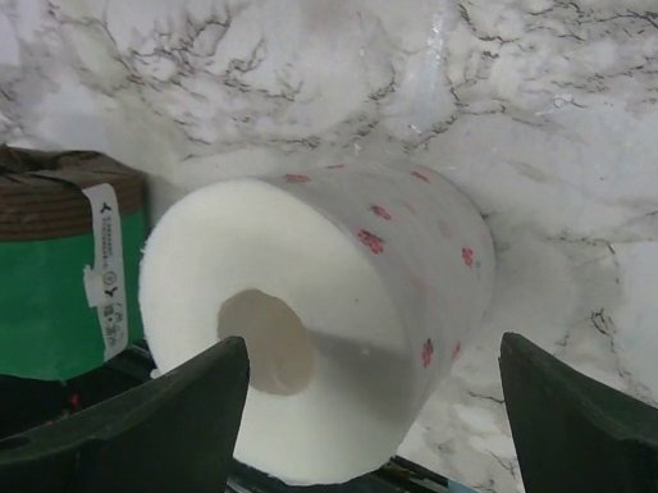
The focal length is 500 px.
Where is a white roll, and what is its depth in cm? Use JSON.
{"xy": [351, 273], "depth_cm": 14.8}
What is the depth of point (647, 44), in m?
0.20
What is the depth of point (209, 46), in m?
0.28
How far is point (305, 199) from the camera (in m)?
0.15
